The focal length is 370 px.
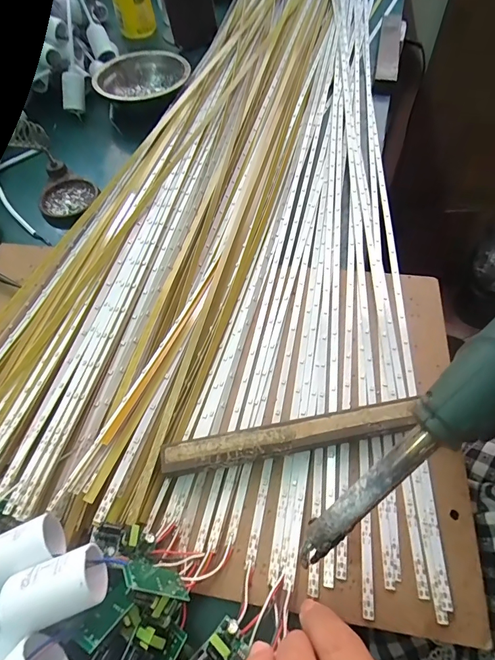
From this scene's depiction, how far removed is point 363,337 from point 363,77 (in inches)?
15.34

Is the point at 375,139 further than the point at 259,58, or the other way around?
the point at 259,58

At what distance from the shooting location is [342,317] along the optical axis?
321mm

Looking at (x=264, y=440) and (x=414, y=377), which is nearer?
(x=264, y=440)

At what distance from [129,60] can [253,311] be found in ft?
1.45

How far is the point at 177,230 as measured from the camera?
35.2 centimetres

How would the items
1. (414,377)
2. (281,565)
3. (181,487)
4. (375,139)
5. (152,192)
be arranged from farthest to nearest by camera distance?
(375,139) → (152,192) → (414,377) → (181,487) → (281,565)

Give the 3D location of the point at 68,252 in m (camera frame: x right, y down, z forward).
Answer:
(-0.180, -0.078, 0.373)

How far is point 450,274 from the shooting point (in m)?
0.98

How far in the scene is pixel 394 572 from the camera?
0.22 metres

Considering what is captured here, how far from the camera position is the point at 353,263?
13.78 inches

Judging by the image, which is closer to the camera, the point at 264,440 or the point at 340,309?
the point at 264,440

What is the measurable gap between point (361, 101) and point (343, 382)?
0.38 m

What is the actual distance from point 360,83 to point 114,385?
485 millimetres

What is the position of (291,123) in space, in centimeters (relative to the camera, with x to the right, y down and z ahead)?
(5.3, -25.1, 45.2)

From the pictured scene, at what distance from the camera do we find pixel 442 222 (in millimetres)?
942

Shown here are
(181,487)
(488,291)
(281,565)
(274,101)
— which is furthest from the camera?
(488,291)

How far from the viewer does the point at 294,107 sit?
1.533 feet

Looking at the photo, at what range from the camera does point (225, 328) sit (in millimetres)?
319

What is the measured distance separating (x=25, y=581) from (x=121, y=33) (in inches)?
29.72

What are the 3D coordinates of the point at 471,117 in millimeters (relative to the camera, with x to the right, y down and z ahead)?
(419, -398, 696)

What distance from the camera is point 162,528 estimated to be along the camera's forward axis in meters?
0.24

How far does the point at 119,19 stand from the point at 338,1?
353 mm
